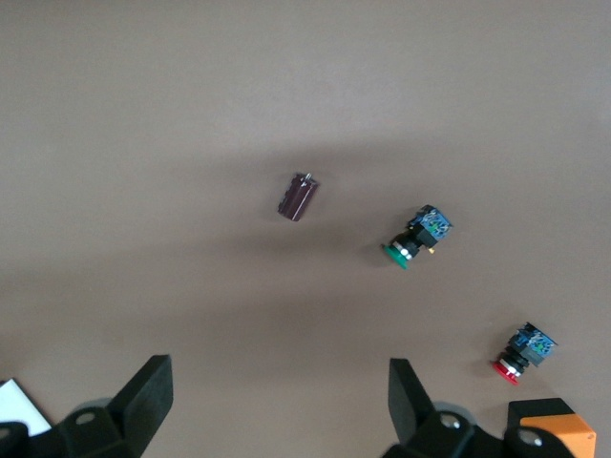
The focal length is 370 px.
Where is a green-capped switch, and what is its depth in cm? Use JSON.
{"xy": [417, 236], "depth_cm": 43.7}
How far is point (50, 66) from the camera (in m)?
0.412
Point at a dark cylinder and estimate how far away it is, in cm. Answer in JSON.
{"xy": [296, 197], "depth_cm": 42.5}
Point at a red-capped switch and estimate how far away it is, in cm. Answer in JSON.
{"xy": [523, 351], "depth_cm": 47.2}
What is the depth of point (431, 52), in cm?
40.8
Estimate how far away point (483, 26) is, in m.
0.401
